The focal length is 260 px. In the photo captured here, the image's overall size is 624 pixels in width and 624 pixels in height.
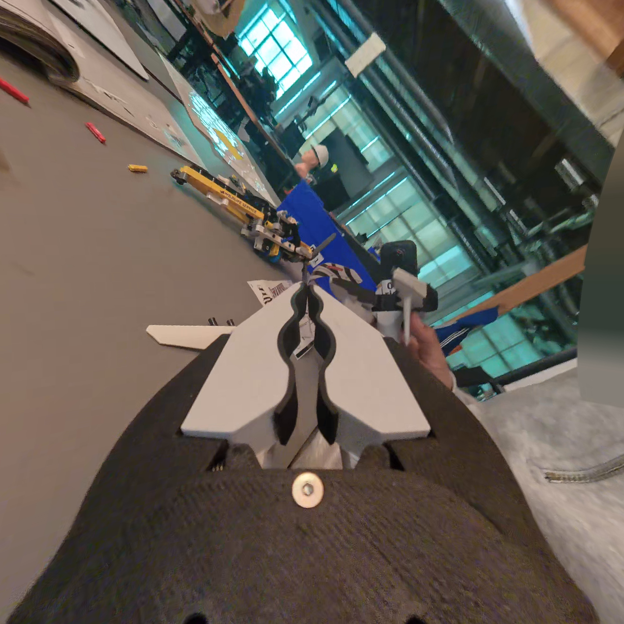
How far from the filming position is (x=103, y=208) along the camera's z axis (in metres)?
0.177

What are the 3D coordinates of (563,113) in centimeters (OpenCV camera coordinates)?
(193.3, -152.7, 201.5)

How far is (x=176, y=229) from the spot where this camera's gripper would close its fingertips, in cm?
16.1

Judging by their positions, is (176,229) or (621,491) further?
(176,229)

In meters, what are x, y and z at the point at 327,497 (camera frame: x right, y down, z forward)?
(0.003, 0.035, 0.050)

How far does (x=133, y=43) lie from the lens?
44.7cm

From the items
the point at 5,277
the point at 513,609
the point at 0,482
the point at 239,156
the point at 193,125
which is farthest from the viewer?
the point at 239,156

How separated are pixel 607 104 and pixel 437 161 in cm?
332.0

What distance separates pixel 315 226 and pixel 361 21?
5742 millimetres

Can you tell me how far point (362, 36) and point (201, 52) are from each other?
2.677 metres

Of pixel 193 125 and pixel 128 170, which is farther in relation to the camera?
pixel 193 125

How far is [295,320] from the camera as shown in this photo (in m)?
0.103

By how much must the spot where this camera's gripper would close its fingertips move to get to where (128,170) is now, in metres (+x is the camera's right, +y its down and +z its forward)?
(-0.158, -0.107, 0.073)

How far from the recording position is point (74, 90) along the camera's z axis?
0.218 meters

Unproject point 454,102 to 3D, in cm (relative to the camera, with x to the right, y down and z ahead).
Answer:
(212.9, -313.4, 391.2)

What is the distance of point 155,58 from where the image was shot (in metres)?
0.515

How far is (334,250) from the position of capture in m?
0.549

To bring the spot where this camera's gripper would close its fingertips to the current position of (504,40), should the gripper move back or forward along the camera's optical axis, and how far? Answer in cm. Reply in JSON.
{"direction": "forward", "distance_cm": 194.0}

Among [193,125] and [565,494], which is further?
[193,125]

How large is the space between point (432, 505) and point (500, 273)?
210.65 inches

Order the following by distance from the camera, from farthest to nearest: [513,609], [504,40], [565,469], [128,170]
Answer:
[504,40] → [128,170] → [565,469] → [513,609]

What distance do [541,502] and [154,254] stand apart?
29.1 cm

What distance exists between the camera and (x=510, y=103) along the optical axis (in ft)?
10.168

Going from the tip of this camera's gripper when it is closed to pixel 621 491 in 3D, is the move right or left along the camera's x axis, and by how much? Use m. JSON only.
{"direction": "right", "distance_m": 0.165}

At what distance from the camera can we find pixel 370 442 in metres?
0.066

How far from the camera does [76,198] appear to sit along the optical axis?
0.162 meters

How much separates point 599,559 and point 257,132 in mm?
2690
